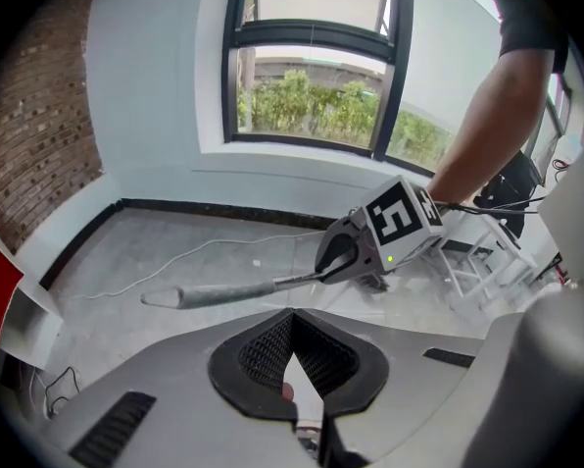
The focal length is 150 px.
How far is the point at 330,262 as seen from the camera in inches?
10.05

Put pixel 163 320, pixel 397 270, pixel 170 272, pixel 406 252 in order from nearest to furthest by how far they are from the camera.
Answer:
pixel 406 252 → pixel 163 320 → pixel 170 272 → pixel 397 270

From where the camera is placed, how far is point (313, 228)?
0.83 meters

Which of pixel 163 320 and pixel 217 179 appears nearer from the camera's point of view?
pixel 163 320

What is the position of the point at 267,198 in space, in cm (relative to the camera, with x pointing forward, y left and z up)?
(73.8, 12.7, 18.1)

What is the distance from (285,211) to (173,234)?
2.102ft

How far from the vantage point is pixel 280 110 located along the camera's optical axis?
0.74 metres

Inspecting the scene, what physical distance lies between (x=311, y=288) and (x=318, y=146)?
76.7cm

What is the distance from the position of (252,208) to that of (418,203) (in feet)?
2.49

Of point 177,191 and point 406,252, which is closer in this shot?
point 406,252

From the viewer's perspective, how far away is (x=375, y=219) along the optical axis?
14.7 centimetres

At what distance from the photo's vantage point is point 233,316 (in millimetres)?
453

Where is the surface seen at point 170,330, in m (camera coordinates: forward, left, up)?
(0.371, 0.425, -0.333)

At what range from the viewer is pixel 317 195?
70.2 centimetres

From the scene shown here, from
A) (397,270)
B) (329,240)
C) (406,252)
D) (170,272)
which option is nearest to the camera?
(406,252)

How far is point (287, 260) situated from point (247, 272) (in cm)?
18.3

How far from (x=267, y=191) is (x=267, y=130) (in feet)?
1.49

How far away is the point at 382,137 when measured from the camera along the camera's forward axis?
0.69m

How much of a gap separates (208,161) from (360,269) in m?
0.78

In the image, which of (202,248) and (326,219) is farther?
(326,219)

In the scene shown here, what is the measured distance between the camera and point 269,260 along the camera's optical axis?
64.8 centimetres

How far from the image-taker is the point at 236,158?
61.4 cm

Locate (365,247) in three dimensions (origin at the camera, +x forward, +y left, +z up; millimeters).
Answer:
(190, -100, -18)
